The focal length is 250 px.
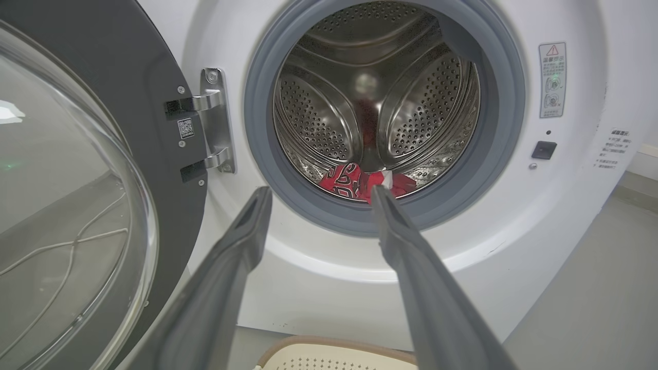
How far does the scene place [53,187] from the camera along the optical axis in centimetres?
20.0

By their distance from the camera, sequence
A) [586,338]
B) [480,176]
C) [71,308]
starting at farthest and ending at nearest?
1. [586,338]
2. [480,176]
3. [71,308]

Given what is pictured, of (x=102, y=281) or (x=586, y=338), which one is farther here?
(x=586, y=338)

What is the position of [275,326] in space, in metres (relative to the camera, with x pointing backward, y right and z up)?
(-0.534, -0.107, -0.312)

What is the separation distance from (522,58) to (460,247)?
27.0 centimetres

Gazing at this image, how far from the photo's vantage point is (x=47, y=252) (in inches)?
8.35

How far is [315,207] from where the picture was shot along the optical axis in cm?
39.3

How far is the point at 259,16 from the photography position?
0.905 ft

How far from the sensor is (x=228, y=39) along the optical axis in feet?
0.957

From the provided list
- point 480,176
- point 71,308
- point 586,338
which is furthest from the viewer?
point 586,338

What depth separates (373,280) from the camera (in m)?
0.425

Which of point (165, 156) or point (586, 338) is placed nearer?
point (165, 156)

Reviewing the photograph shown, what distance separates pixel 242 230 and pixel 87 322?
0.268 meters

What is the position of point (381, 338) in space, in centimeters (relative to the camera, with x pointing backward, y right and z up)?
(-50.9, 11.2, -32.4)

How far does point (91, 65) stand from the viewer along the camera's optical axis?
0.192 metres

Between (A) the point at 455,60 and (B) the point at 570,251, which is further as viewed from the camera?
(A) the point at 455,60

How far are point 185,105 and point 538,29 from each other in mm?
383

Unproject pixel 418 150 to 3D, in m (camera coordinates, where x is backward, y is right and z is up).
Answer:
(-0.730, 0.266, 0.080)

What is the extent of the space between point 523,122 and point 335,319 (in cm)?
45.3

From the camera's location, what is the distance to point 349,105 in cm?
68.7

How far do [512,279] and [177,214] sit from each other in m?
0.490

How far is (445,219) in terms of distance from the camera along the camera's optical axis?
0.366 m

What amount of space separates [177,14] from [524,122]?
41.3cm
